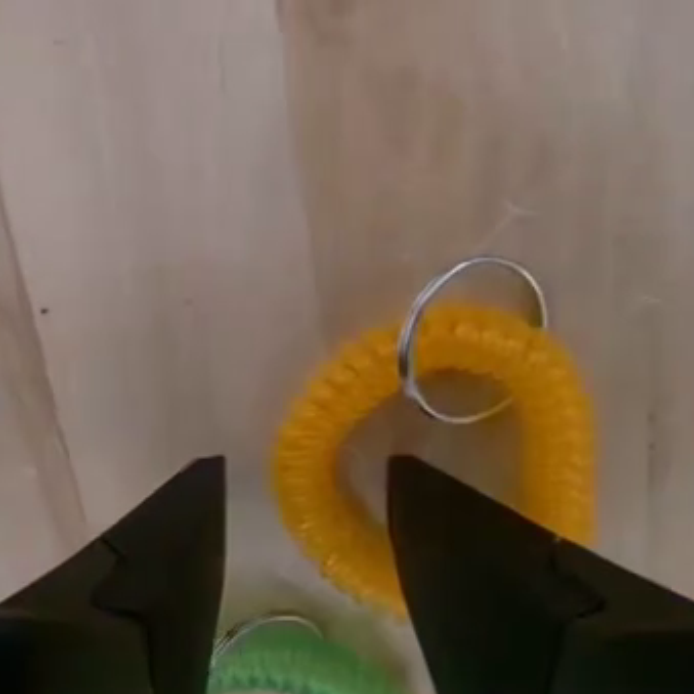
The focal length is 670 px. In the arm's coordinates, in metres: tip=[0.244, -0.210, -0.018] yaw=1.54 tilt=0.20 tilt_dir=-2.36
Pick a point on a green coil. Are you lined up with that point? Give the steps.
Green coil: pixel (277, 672)
Spot straight below the gripper: (312, 490)
Offset right in the picture ~ -0.005 m
Offset up in the picture ~ -0.030 m
Picture right, in the arm's axes = (cos(yaw), sin(yaw)) = (cos(1.54), sin(1.54)) = (0.031, 1.000)
Picture up, in the arm's axes = (-sin(yaw), cos(yaw)) = (-1.000, 0.031)
Move = offset right * picture right + offset up * picture up = -0.005 * (0.031, 1.000) + (-0.030) * (-1.000, 0.031) = (0.030, -0.006) m
Goal = tip + move = (0.244, -0.210) + (0.030, -0.006) = (0.274, -0.216) m
Distance to move = sqrt(0.030**2 + (-0.006)**2) = 0.031 m
Lined up (within 0.02 m)? 0.031 >= 0.02, so no
